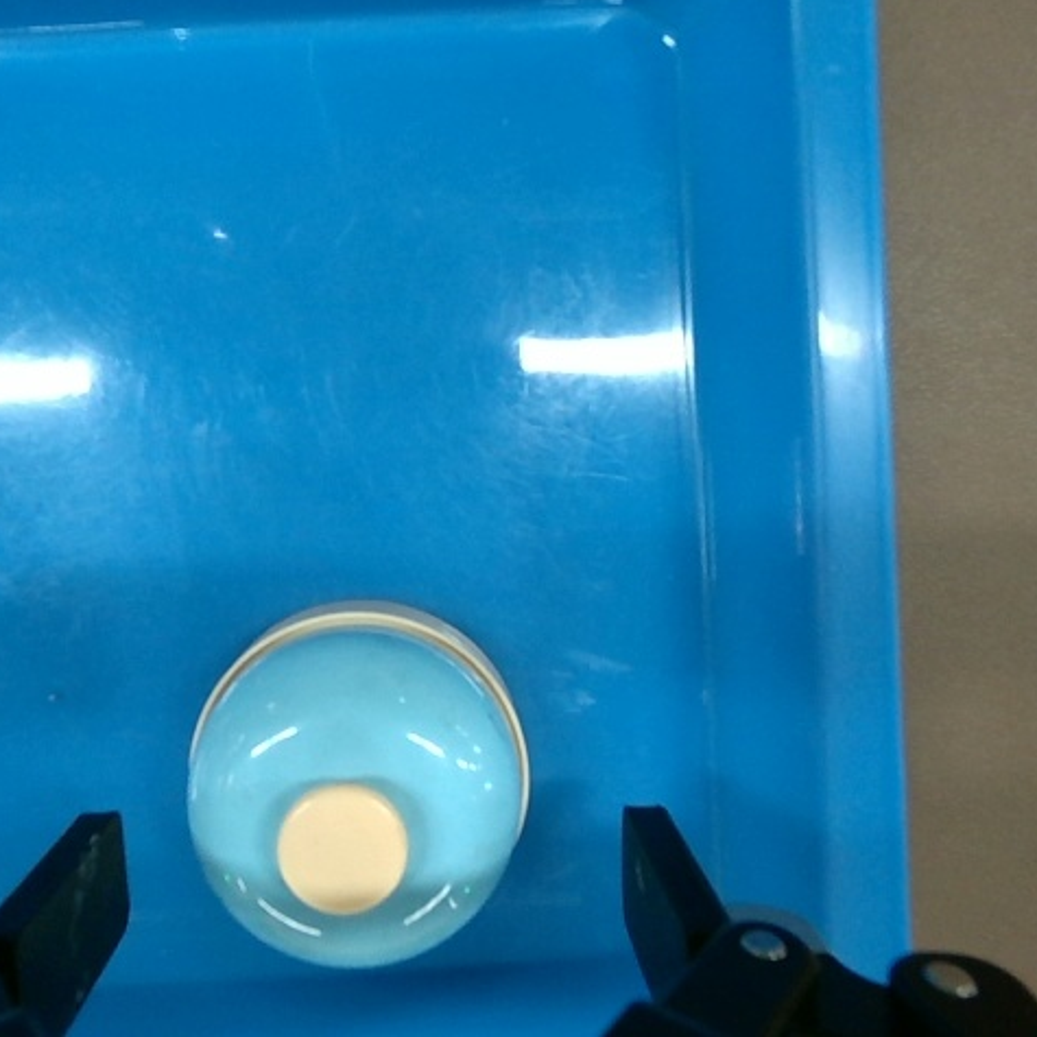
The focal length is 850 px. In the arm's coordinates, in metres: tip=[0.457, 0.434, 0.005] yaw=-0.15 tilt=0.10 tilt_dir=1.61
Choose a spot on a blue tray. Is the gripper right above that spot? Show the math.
Blue tray: at (380, 317)
Where the gripper would land: (373, 824)
Gap right in the picture ≈ 0.003 m
Gap up in the picture ≈ 0.099 m
Picture right, in the arm's axes = (cos(yaw), sin(yaw)) = (cos(-0.15), sin(-0.15)) = (0.989, -0.149)
Picture up, in the arm's axes = (-sin(yaw), cos(yaw)) = (0.149, 0.989)
Move = gap right * picture right + gap up * picture up = 0.003 * (0.989, -0.149) + 0.099 * (0.149, 0.989) = (0.018, 0.097) m
Goal = tip + move = (0.457, 0.434) + (0.018, 0.097) = (0.475, 0.531) m
Distance to move = sqrt(0.018^2 + 0.097^2) = 0.099 m
Lined up (within 0.02 m)? 0.099 >= 0.02, so no
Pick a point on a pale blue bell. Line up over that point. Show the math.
Pale blue bell: at (359, 787)
Where the gripper would land: (373, 824)
Gap right in the picture ≈ 0.001 m
Gap up in the picture ≈ 0.018 m
Picture right, in the arm's axes = (cos(yaw), sin(yaw)) = (cos(-0.15), sin(-0.15)) = (0.989, -0.149)
Picture up, in the arm's axes = (-sin(yaw), cos(yaw)) = (0.149, 0.989)
Move = gap right * picture right + gap up * picture up = 0.001 * (0.989, -0.149) + 0.018 * (0.149, 0.989) = (0.004, 0.018) m
Goal = tip + move = (0.457, 0.434) + (0.004, 0.018) = (0.461, 0.452) m
Distance to move = sqrt(0.004^2 + 0.018^2) = 0.018 m
Lined up before moving (within 0.02 m)? 0.018 < 0.02, so yes
